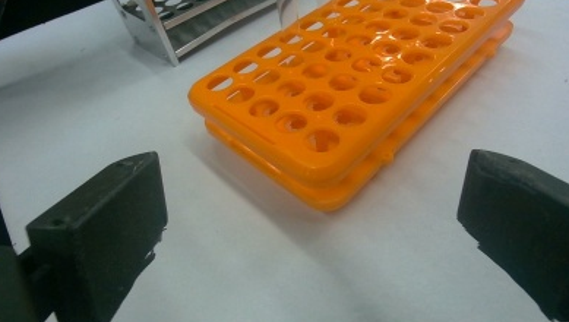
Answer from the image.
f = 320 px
What depth would a depth sensor at the camera report for the orange rack at (359,79)? Answer: approx. 19.1 centimeters
Say whether pixel (268,76) is located less than 40 centimeters from the camera that shot this. Return a boolean. Answer: true
From the camera, how far is the metal rack at (177,16)? Answer: approx. 31.5 centimeters
